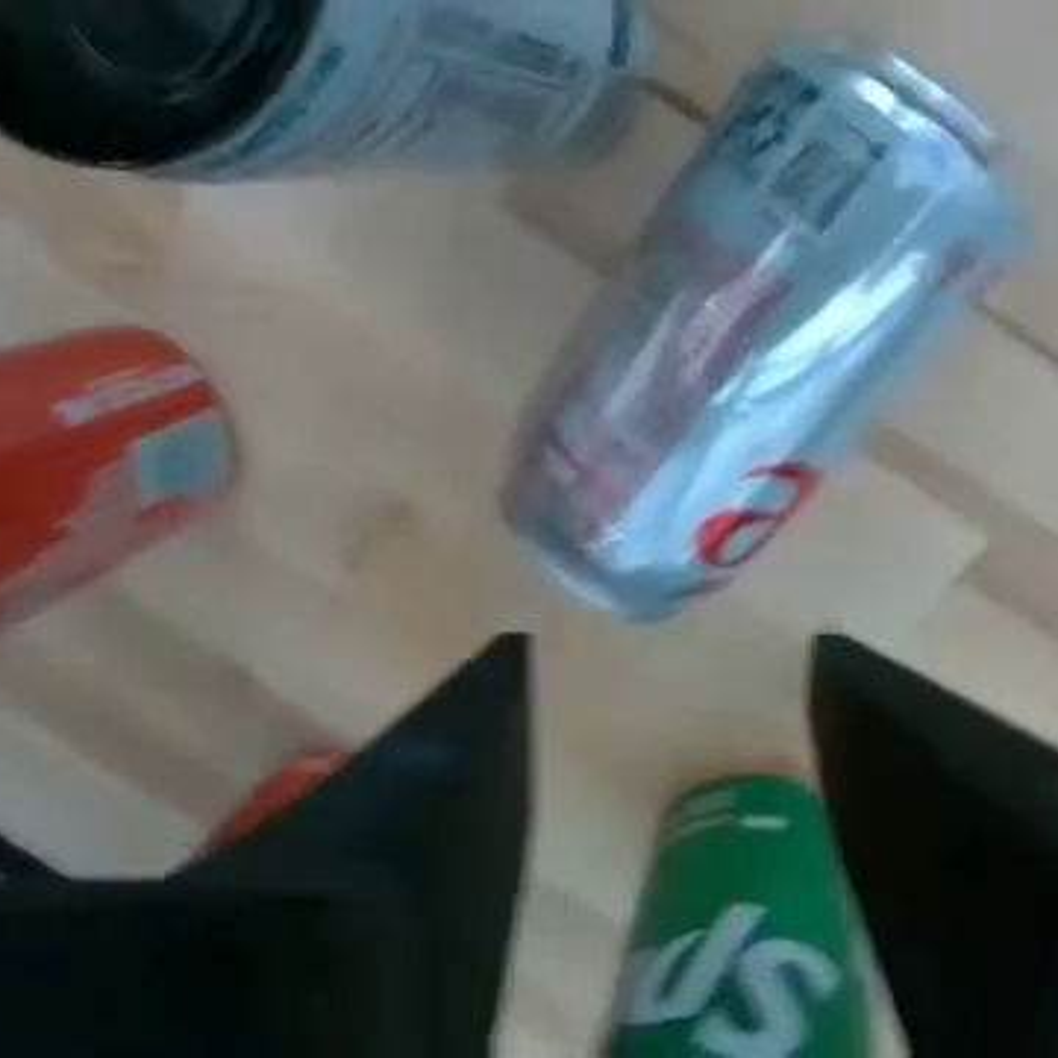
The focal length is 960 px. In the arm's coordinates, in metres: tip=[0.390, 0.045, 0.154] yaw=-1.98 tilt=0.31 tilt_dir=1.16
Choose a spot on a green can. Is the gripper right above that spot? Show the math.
Green can: at (745, 983)
Going straight down, the gripper lands at: (831, 397)
Gap right in the picture ≈ 0.000 m
Gap up in the picture ≈ -0.115 m
Picture right, in the arm's axes = (cos(yaw), sin(yaw)) = (cos(-1.98), sin(-1.98)) = (-0.398, -0.917)
Picture up, in the arm's axes = (-sin(yaw), cos(yaw)) = (0.917, -0.398)
Move = gap right × picture right + gap up × picture up = 0.000 × (-0.398, -0.917) + (-0.115) × (0.917, -0.398) = (-0.105, 0.046) m
New position = tip + move = (0.390, 0.045) + (-0.105, 0.046) = (0.285, 0.091) m
Length of the move = √((-0.105)² + 0.046²) = 0.115 m
Lined up (within 0.02 m)? 0.115 ≥ 0.02, so no
